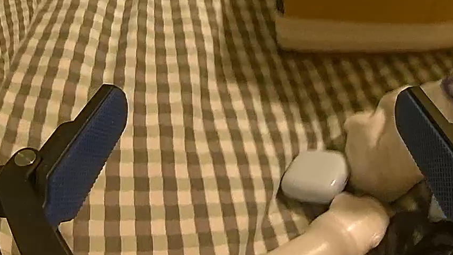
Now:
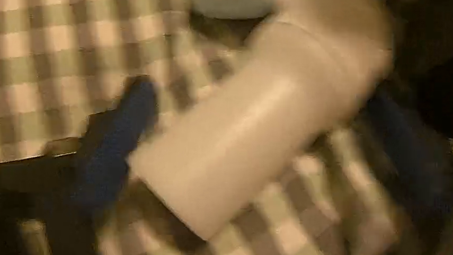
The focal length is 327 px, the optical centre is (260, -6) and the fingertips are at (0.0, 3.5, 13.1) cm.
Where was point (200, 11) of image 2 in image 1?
[284, 193]
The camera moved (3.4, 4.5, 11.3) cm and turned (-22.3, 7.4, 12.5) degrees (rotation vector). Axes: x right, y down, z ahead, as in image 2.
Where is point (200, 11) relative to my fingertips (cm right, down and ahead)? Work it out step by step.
In image 1: (284, 193)
Lens distortion: too large to triangulate
Depth by eye ≈ 13.9 cm
Right of the camera = (x - centre x) × depth / focal length = (200 - 260) × 13.9 / 327 = -2.6 cm
Down from the camera = (y - centre y) × depth / focal length = (11 - (-6)) × 13.9 / 327 = 0.7 cm
From the fingertips = (right, down, depth) - fingertips = (-2.6, 0.7, 13.9) - (0.0, 3.5, 13.1) = (-2.6, -2.8, 0.8) cm
Between the fingers? no
